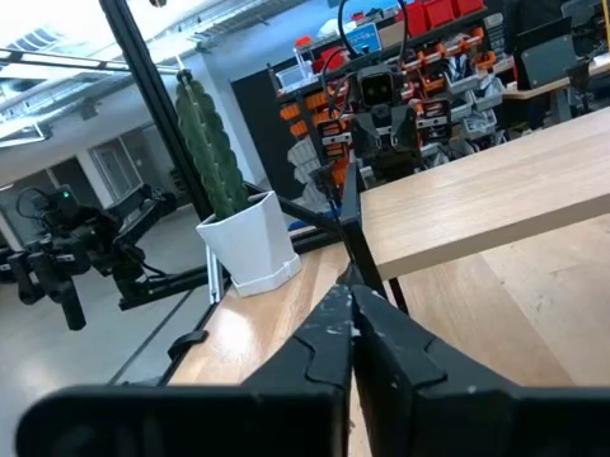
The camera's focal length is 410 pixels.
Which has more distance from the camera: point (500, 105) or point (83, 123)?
point (83, 123)
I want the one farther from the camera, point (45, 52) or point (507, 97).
point (45, 52)
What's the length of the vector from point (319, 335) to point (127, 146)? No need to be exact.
18 ft
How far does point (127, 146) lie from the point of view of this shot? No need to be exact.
16 ft
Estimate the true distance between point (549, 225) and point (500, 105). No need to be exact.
8 ft
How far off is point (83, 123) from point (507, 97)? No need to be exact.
15 ft
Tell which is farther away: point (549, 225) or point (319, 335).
point (549, 225)
